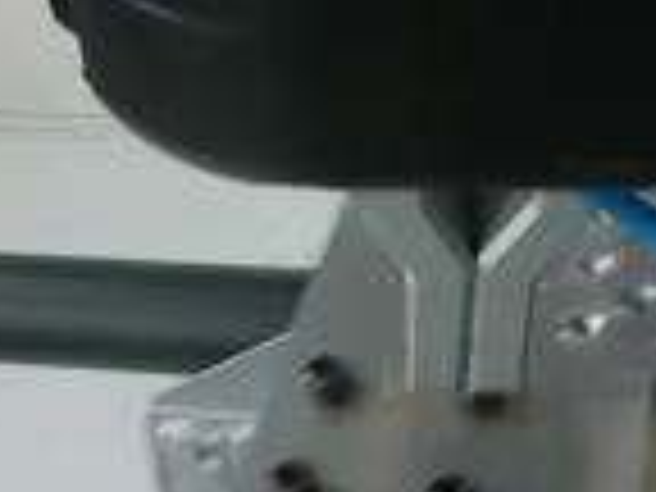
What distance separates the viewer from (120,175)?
1612mm

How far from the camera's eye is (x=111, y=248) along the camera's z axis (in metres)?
1.50

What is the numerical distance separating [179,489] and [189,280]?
7.0cm

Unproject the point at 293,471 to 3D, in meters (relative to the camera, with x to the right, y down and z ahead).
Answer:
(-0.006, 0.042, 0.257)

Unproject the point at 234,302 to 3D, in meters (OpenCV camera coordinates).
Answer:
(-0.024, 0.015, 0.351)

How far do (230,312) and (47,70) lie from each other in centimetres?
136.9

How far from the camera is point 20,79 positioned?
5.518 feet

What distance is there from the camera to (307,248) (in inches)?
57.45

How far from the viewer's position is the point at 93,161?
1641 mm

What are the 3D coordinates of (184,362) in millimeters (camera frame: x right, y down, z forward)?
(-37, 30, 352)

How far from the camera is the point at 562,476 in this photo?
0.25 metres

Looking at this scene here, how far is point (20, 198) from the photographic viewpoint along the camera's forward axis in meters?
1.60

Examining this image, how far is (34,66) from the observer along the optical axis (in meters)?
1.67

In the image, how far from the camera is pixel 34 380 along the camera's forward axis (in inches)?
53.64
